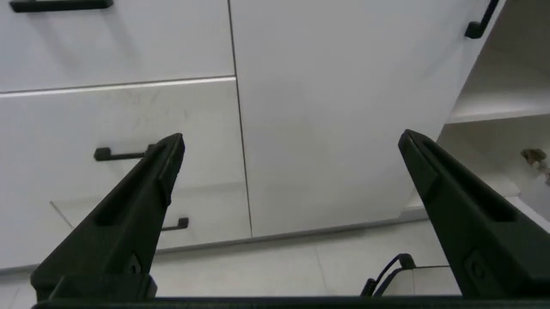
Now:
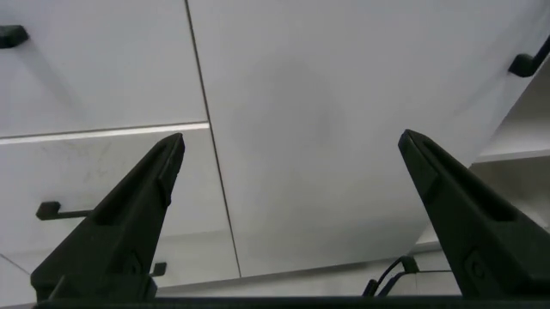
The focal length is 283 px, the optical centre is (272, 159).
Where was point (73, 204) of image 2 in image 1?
[122, 149]
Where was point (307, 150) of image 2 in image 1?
[311, 104]
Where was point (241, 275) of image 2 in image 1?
[252, 235]
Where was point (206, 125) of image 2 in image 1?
[233, 79]
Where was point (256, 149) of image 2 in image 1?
[271, 102]
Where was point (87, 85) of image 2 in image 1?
[147, 42]
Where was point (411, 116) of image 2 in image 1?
[392, 75]
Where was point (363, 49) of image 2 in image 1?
[352, 16]
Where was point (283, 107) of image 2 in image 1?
[292, 64]
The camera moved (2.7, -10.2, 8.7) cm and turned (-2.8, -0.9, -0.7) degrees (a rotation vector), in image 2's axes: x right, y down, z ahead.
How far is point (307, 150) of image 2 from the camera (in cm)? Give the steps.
Match in image 1: (311, 104)
Lens distortion: small
Corrected for the turn = (311, 104) rotated by (2.8, 0.9, 0.7) degrees = (317, 90)
Shift in y = 90 - 150 = -60 px
Pixels from centre = 90 - 159 = -69 px
Depth = (focal length × move down - pixels from centre × move ahead) / shift = (283 × (-10.2) - (-69) × 8.7) / (-60) = (-2886.6 - (-600.3)) / (-60) = -2286.3 / (-60) = 38.1 cm
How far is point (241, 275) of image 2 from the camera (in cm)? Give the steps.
Match in image 1: (252, 235)
Lens distortion: small
Corrected for the turn = (252, 235) rotated by (2.8, 0.9, 0.7) degrees = (256, 220)
Shift in y = 220 - 275 = -55 px
Pixels from centre = 220 - 159 = 61 px
Depth = (focal length × move down - pixels from centre × move ahead) / shift = (283 × (-10.2) - 61 × 8.7) / (-55) = (-2886.6 - 530.7) / (-55) = -3417.3 / (-55) = 62.1 cm
